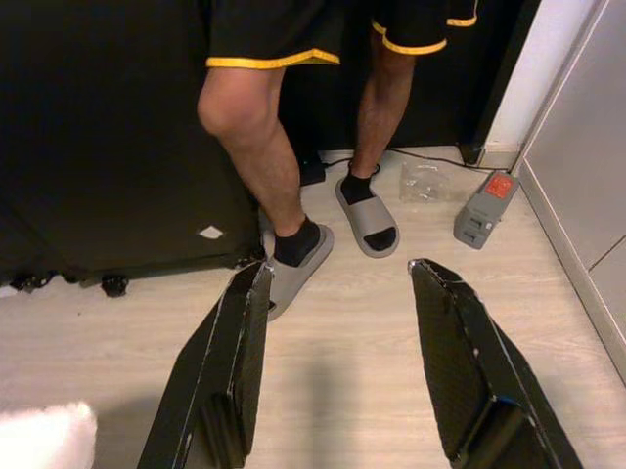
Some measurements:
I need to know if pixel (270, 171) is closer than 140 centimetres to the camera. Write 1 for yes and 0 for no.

1

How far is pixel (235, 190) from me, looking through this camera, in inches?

Roughly 29.6 inches.

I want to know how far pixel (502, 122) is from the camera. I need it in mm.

About 1056 millimetres from the camera.

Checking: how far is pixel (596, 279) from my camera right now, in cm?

Roughly 85.0 centimetres.

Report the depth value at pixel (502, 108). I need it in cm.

Approximately 102.6 centimetres.

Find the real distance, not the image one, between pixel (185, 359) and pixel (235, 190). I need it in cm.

Roughly 69.5 centimetres.

